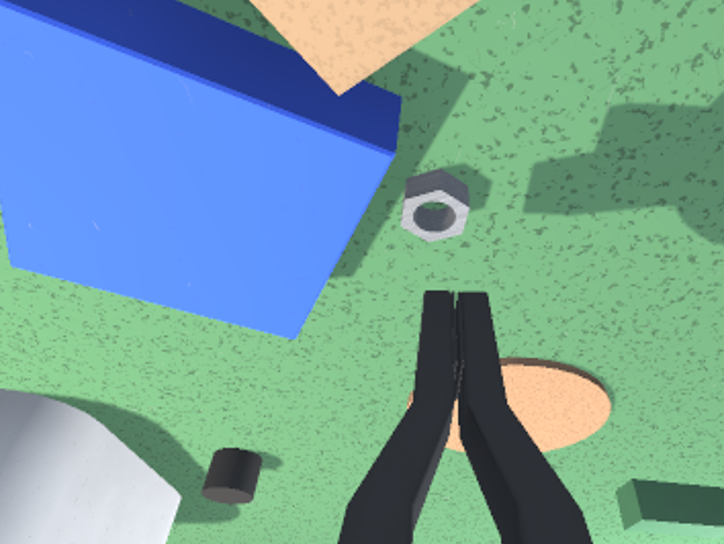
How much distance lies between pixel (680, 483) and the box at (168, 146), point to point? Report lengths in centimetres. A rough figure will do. Pixel (680, 483) and the box at (168, 146) sit about 36cm from each other.
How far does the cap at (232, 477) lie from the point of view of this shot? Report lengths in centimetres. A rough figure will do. The cap at (232, 477) is at a depth of 32cm.
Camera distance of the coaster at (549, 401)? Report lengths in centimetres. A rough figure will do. The range from the camera to the coaster at (549, 401) is 24cm.
